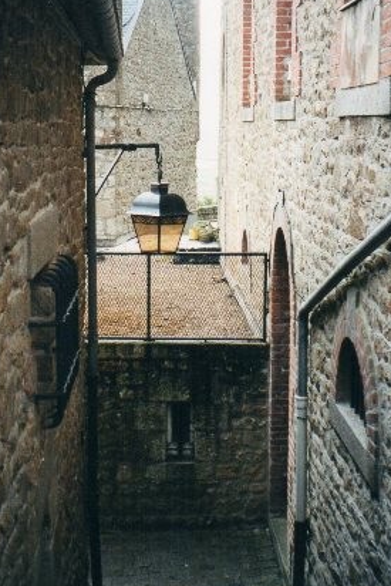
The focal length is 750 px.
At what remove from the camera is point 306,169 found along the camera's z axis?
21.4 ft

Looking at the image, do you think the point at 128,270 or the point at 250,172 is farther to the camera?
the point at 128,270

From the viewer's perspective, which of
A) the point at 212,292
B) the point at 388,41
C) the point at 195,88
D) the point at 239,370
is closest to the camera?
the point at 388,41

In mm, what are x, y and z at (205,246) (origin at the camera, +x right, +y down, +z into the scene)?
(232, -1089, 17636)

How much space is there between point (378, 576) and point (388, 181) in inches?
93.2

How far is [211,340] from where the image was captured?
354 inches

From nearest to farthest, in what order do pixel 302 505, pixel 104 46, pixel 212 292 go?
pixel 104 46 → pixel 302 505 → pixel 212 292

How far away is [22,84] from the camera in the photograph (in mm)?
3723

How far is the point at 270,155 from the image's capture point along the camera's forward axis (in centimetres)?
855

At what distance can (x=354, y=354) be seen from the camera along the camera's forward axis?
551 centimetres

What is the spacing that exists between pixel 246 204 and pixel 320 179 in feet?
17.0

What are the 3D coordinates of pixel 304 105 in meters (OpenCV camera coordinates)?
(0.95, -1.63, 6.49)

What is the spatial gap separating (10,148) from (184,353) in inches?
226

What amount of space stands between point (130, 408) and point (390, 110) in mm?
5784

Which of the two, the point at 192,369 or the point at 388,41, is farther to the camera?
the point at 192,369

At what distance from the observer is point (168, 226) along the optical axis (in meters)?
6.11

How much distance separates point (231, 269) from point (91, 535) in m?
6.59

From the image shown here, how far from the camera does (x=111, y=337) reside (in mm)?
9068

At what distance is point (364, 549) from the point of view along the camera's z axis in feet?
16.2

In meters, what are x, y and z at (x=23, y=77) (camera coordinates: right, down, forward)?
(-0.88, -1.10, 3.76)

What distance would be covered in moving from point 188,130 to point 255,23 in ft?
42.7

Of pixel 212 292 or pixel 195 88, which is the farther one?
pixel 195 88

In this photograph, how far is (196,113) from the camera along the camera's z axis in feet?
75.5
